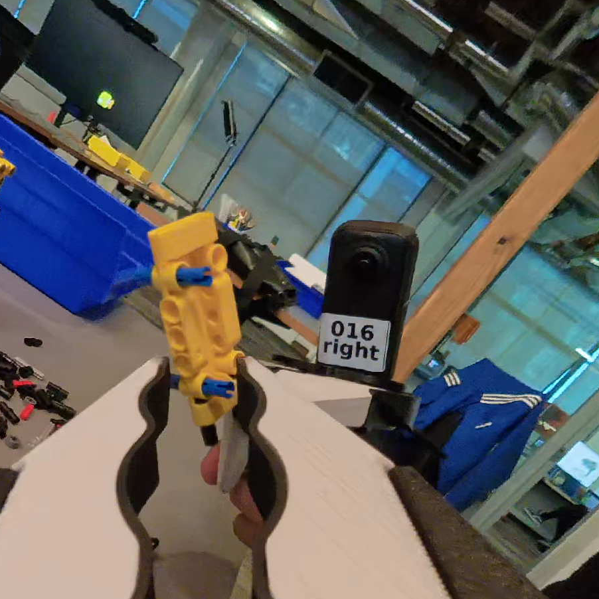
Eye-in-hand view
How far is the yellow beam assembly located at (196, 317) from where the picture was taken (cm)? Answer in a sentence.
In camera coordinates, the yellow beam assembly located at (196, 317) has a depth of 14.9 cm.
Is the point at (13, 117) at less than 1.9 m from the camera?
No.
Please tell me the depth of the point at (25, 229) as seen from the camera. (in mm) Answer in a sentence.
From the lens, the point at (25, 229) is about 502 mm away.
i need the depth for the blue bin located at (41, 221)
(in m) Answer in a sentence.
The blue bin located at (41, 221) has a depth from the camera of 0.502 m.
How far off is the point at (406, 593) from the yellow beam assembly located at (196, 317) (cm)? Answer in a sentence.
A straight line from the yellow beam assembly located at (196, 317) to the point at (406, 593) would be 9.8 cm long.
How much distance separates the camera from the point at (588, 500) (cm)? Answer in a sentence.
The distance between the lens and the point at (588, 500) is 450.5 cm.
